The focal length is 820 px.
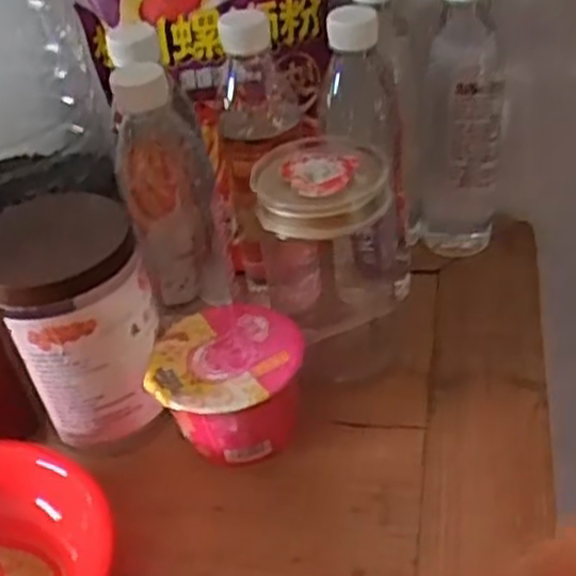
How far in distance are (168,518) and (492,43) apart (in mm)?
406

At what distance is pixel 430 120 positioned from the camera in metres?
0.692

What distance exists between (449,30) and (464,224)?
0.182 metres

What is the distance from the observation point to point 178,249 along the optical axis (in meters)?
0.581

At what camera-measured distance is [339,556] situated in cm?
47.9

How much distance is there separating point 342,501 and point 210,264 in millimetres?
193

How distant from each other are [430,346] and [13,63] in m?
0.408

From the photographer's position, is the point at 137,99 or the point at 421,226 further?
the point at 421,226

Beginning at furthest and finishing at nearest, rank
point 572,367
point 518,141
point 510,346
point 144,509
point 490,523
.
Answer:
1. point 572,367
2. point 518,141
3. point 510,346
4. point 144,509
5. point 490,523

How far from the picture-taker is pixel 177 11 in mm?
603

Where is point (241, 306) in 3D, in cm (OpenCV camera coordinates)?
(-3.1, 1.3, 55.6)

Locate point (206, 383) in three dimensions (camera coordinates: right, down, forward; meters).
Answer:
(-0.050, 0.059, 0.509)

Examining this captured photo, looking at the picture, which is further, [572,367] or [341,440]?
[572,367]

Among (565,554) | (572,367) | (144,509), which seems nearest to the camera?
(565,554)

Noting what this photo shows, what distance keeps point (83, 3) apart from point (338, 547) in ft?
1.414

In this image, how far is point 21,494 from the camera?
1.693 feet

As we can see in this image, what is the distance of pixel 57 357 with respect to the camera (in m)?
0.503

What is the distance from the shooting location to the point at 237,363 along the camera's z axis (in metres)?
0.521

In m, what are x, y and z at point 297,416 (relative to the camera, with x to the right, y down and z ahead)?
(0.006, 0.089, 0.563)

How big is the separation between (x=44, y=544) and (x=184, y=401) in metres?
0.121

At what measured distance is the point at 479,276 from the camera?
2.161 feet

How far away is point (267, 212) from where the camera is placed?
506 mm

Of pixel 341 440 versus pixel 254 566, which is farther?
pixel 341 440
